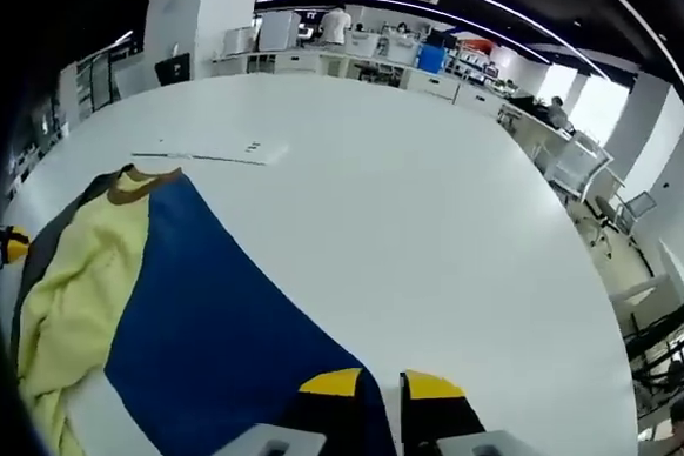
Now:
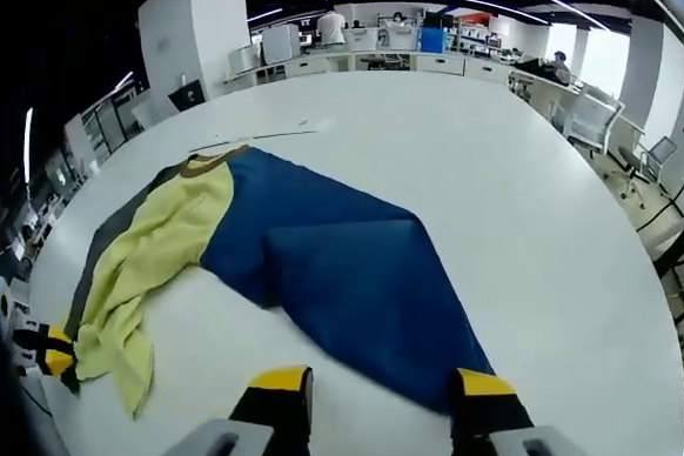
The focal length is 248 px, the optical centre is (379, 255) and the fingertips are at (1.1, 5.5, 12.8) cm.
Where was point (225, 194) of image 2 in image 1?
[133, 259]
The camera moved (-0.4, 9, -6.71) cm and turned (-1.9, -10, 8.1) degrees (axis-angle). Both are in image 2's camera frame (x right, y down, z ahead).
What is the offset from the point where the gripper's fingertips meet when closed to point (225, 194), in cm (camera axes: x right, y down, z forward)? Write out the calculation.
Match in image 1: (133, 259)
Lens distortion: too large to triangulate
Depth by eye ~ 22.4 cm
Right of the camera ~ -16.6 cm
Down from the camera ~ -6.6 cm
Offset = (right, down, depth) - fingertips = (-16.6, -6.6, 22.4) - (1.1, 5.5, 12.8) = (-17.7, -12.1, 9.6) cm
Between the fingers? no
